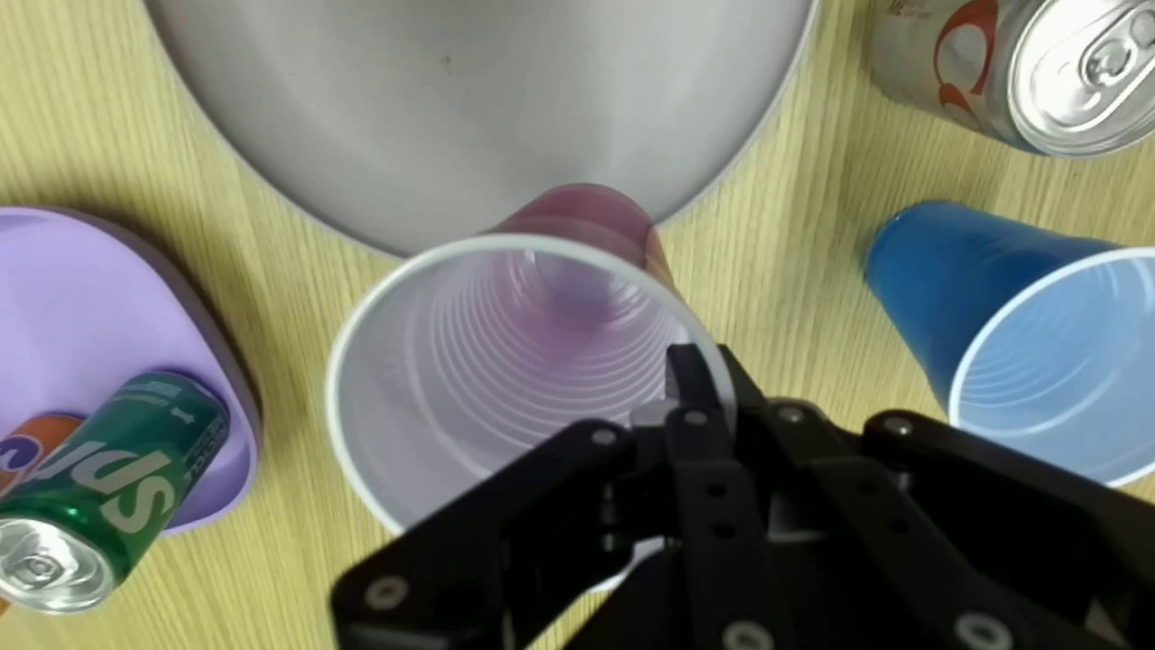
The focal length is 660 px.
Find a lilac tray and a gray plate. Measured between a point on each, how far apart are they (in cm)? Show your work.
Lilac tray: pixel (81, 299), depth ≈ 33.0 cm
Gray plate: pixel (470, 98), depth ≈ 28.6 cm
Offset across the image ≈ 21.9 cm
Depth offset = 33.0 - 28.6 = 4.4 cm
Total distance = sqrt(offset across the image^2 + depth offset^2) = sqrt(21.9^2 + 4.4^2) = 22.3 cm
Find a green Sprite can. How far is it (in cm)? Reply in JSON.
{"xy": [125, 470], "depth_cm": 28.4}
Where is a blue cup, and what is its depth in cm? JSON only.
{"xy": [975, 299], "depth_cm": 22.3}
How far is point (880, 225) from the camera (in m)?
0.311
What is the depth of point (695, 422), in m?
0.127
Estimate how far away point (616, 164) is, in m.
0.297
